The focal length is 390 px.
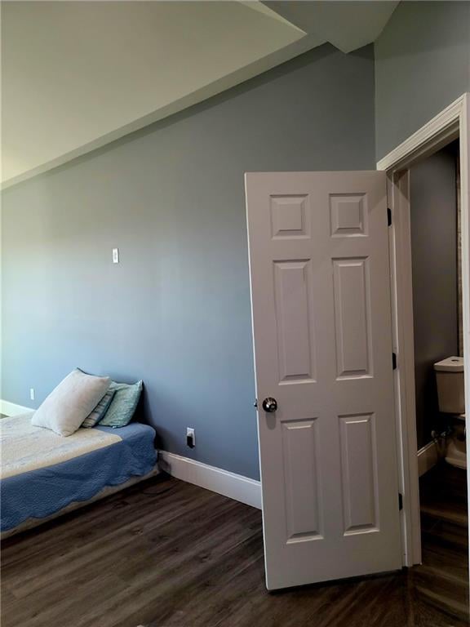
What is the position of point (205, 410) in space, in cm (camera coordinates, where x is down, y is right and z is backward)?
(72, -22, -288)

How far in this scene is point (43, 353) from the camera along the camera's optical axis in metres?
4.39

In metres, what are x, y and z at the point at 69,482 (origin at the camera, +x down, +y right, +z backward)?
(1.15, -1.13, -2.63)

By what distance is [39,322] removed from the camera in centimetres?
440

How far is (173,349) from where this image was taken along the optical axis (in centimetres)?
306

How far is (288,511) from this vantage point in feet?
6.15

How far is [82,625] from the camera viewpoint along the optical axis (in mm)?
1720

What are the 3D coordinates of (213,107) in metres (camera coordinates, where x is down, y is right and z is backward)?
(-1.42, -0.15, -2.66)

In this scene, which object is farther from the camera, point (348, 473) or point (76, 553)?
point (76, 553)

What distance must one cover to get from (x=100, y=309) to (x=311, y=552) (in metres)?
2.69

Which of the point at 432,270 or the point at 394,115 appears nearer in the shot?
the point at 394,115

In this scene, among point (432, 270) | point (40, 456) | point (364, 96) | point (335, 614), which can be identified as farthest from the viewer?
point (432, 270)

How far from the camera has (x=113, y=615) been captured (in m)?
1.77

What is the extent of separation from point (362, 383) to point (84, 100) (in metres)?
2.61

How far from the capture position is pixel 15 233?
15.1 ft

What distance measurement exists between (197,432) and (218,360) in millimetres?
608

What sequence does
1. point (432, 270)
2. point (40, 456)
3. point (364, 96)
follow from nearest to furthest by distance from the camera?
point (364, 96)
point (40, 456)
point (432, 270)

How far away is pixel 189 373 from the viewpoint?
9.71ft

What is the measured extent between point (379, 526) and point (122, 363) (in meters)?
2.42

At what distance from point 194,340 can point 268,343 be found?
3.82 ft

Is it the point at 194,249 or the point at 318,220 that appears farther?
the point at 194,249

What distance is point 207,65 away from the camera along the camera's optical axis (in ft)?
7.57

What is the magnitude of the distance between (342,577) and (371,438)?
2.29ft
